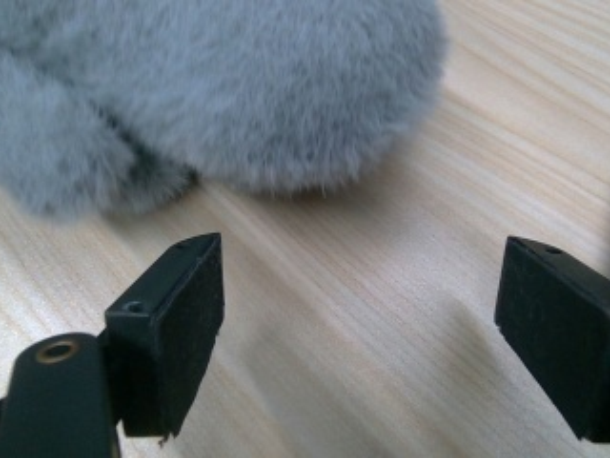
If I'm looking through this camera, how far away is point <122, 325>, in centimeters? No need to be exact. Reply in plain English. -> From where the picture was taken, point <122, 325> is about 6 cm away.
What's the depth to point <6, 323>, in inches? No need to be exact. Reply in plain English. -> Seen from the camera, point <6, 323> lies at a depth of 5 in.
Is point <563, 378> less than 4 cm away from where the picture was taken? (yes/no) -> no
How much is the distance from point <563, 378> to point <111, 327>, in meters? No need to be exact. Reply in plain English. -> The real-world distance between point <563, 378> and point <111, 327> is approximately 0.08 m.
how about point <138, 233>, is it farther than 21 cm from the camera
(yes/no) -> no
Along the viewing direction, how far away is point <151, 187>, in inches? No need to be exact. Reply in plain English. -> From where the picture was taken, point <151, 187> is about 5 in away.
